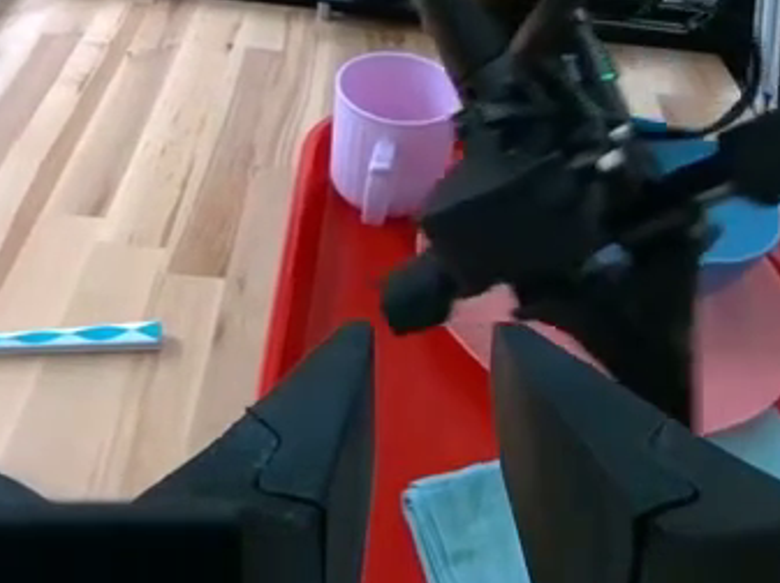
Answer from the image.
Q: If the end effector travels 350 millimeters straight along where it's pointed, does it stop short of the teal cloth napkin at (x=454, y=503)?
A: no
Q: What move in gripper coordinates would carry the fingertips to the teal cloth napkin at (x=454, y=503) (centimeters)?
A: 2.9 right, 20.1 down, 21.0 forward
